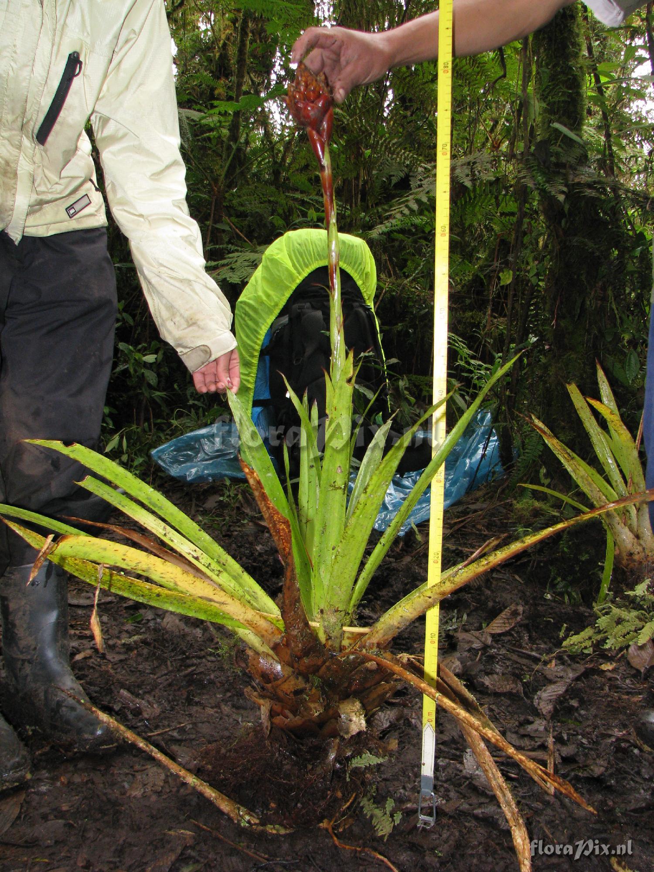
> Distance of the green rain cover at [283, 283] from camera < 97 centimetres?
No
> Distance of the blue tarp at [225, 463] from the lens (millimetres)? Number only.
1505
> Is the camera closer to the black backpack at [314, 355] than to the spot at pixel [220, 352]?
No
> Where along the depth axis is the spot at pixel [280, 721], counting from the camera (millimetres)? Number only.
692
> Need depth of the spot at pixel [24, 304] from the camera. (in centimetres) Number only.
82.3
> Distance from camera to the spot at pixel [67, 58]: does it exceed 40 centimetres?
Yes
